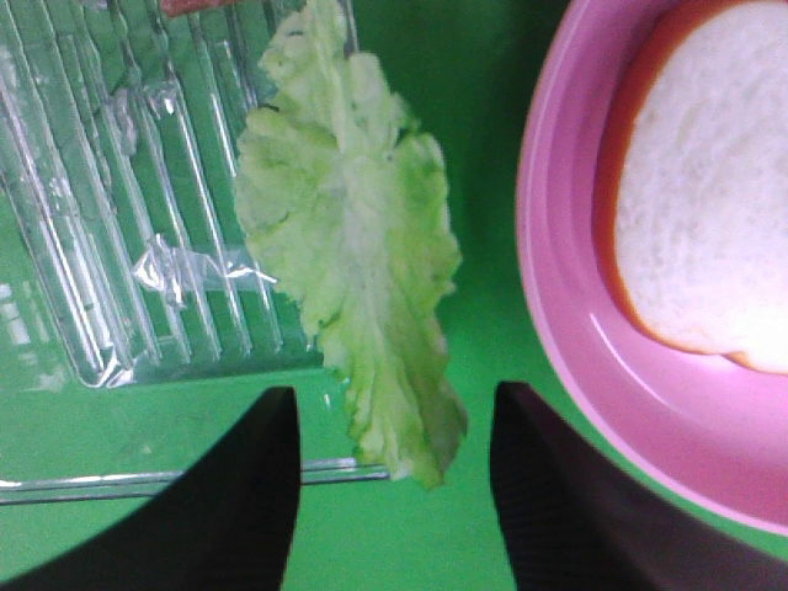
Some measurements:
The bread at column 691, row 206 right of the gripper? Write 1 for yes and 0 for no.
1

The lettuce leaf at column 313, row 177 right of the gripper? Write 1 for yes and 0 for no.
0

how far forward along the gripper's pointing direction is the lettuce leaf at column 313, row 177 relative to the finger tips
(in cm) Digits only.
6.7

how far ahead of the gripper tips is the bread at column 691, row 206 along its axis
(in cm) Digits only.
4.7

